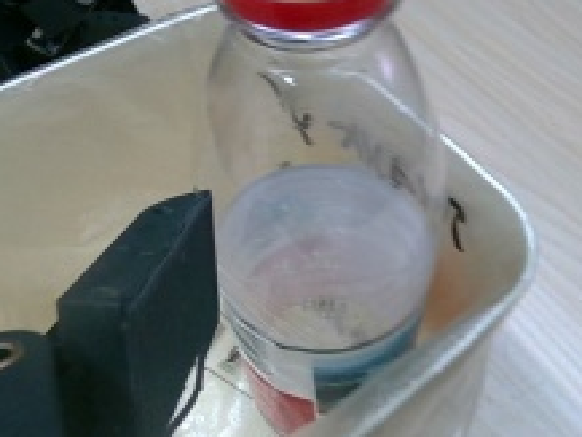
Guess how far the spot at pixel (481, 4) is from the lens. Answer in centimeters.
46.0

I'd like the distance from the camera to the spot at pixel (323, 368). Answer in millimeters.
158

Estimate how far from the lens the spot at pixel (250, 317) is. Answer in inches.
5.8

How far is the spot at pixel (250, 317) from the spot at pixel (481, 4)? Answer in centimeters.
40.7

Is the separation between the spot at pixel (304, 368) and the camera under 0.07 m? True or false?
False

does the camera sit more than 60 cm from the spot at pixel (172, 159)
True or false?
False

